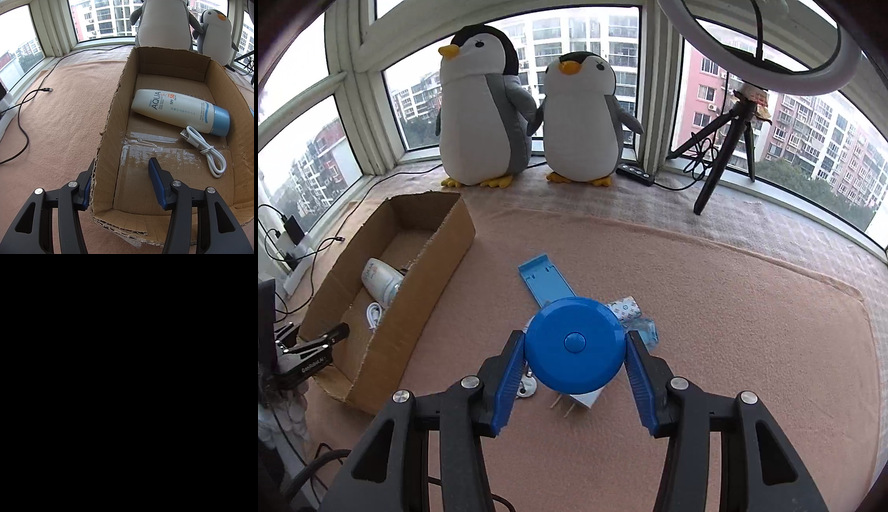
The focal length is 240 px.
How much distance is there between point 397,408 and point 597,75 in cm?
36.3

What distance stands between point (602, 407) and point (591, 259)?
15.6cm

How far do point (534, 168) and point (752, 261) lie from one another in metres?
0.389

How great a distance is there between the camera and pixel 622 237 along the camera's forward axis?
289mm

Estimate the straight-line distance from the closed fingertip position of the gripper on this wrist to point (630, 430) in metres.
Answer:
0.103

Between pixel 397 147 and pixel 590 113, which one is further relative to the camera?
pixel 397 147

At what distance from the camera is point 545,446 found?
15.5cm

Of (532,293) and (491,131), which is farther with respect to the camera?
(491,131)

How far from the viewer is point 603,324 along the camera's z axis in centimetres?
10.9

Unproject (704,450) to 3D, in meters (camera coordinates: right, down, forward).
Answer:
(0.034, 0.046, 0.044)

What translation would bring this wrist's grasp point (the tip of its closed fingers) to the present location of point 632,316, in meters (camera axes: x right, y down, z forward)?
(0.051, 0.003, 0.085)

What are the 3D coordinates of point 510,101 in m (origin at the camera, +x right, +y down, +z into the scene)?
(-0.098, -0.264, 0.296)

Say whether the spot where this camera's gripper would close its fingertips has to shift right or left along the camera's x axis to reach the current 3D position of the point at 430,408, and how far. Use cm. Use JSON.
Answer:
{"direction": "left", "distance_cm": 5.1}

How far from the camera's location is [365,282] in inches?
9.09

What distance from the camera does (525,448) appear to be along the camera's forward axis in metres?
0.153

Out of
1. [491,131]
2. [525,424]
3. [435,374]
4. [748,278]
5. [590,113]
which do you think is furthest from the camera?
[491,131]

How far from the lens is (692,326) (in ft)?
0.698

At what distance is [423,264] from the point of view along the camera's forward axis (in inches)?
7.87

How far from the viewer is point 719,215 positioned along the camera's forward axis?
0.321m

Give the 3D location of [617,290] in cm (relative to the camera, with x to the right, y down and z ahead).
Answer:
(4.3, 1.7, 24.3)

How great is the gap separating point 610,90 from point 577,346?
32.4 cm

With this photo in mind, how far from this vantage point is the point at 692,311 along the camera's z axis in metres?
0.223

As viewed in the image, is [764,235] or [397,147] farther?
[397,147]

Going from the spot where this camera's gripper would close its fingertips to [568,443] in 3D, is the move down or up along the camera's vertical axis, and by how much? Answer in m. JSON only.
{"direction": "down", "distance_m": 0.096}

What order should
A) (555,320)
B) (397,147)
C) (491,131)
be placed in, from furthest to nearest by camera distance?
(397,147) > (491,131) > (555,320)

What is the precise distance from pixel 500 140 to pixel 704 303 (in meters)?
0.361

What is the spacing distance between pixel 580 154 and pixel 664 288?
221 mm
